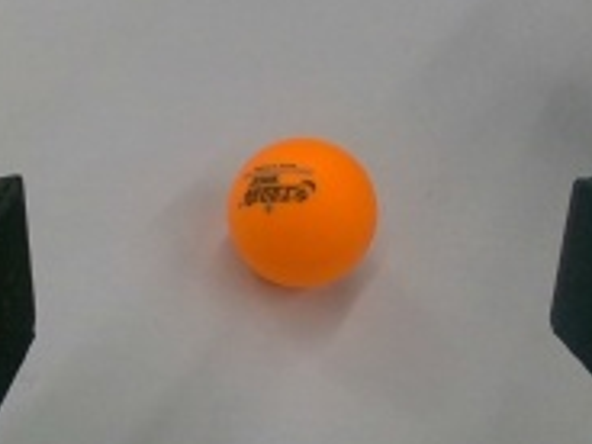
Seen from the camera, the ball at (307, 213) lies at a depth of 17.2 cm.
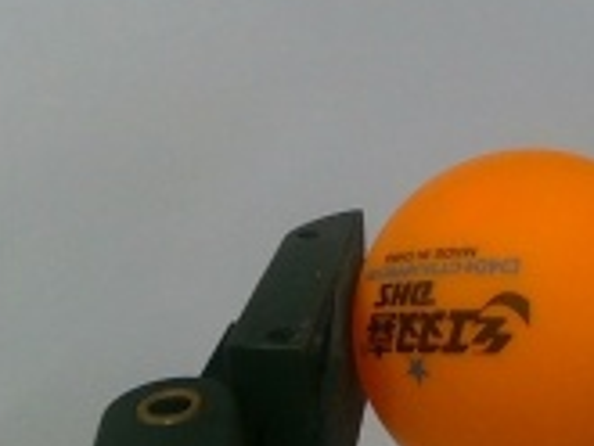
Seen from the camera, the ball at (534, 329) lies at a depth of 7.8 cm.
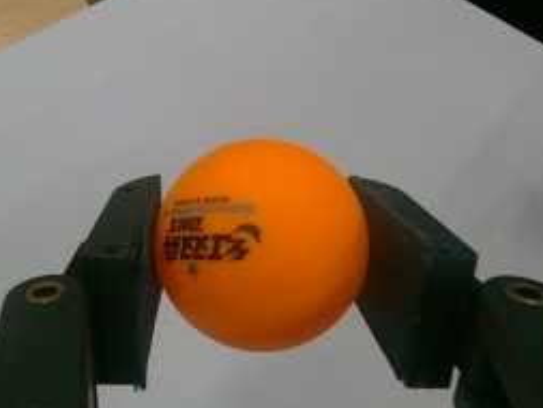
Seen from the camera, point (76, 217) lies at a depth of 24.7 cm.
